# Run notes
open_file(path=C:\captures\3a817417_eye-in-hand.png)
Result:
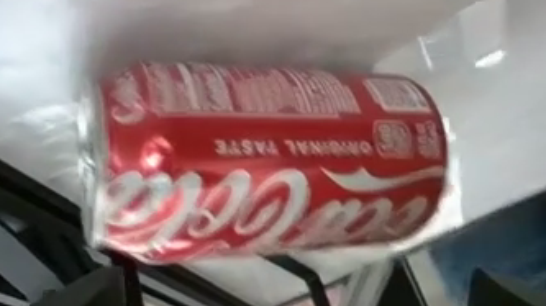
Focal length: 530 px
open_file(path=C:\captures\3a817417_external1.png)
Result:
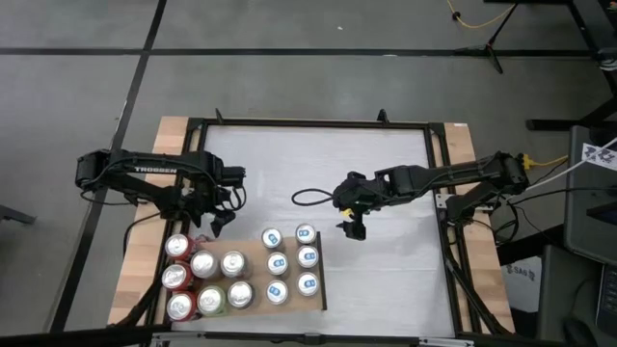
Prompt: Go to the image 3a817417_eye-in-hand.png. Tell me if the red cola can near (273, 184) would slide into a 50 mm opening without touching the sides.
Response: no

